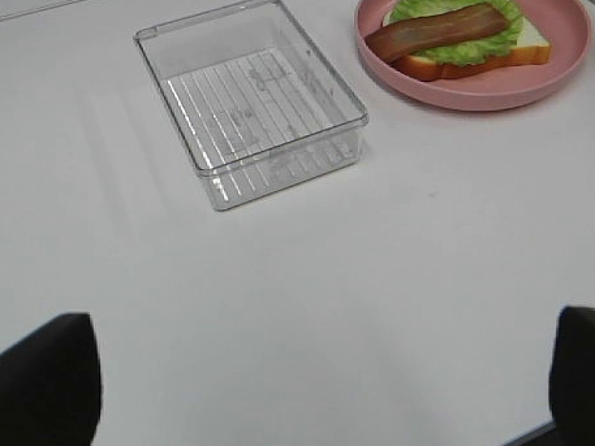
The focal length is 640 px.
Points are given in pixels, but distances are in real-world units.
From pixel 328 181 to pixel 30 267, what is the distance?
0.724 feet

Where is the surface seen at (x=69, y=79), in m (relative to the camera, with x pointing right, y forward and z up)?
(-0.208, 0.593, 0.131)

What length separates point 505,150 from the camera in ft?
1.647

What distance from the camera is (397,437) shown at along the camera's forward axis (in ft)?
1.203

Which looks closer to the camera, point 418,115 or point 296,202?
point 296,202

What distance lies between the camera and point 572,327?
0.112 metres

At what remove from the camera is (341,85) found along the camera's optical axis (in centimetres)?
49.3

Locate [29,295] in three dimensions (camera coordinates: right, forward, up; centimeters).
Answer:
(-17.9, 44.5, -4.8)

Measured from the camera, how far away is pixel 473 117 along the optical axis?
528 mm

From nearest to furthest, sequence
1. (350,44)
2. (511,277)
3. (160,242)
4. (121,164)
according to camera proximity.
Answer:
(511,277) → (160,242) → (121,164) → (350,44)

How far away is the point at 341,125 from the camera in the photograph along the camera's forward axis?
46.3cm

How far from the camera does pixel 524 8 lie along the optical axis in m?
0.602

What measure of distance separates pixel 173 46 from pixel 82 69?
0.317 feet

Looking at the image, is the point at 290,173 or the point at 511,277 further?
the point at 290,173

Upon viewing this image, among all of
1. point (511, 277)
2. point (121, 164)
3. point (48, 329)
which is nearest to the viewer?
point (48, 329)

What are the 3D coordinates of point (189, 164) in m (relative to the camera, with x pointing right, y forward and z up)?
(-0.086, 0.515, 0.047)

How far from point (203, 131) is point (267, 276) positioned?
0.522 feet

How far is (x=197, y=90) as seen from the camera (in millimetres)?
573

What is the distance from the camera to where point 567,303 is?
16.21 inches

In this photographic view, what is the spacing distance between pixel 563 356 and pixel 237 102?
0.472 m

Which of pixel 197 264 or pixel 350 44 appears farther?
pixel 350 44

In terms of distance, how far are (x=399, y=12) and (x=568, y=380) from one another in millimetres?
521

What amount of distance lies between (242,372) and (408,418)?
102 mm
